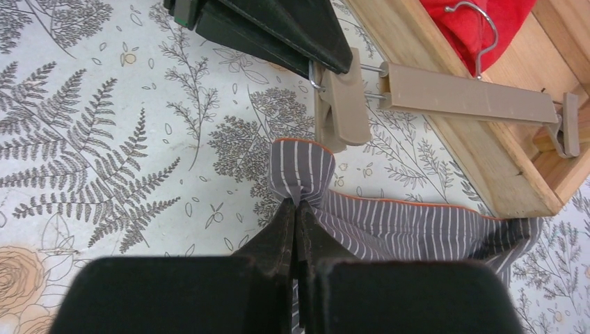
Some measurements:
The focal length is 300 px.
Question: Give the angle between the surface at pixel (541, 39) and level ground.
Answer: 1 deg.

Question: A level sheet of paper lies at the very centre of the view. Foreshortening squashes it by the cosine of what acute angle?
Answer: 20 deg.

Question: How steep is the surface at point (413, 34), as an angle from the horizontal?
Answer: 90 deg.

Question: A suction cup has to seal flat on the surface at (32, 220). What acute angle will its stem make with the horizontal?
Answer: 90 deg.

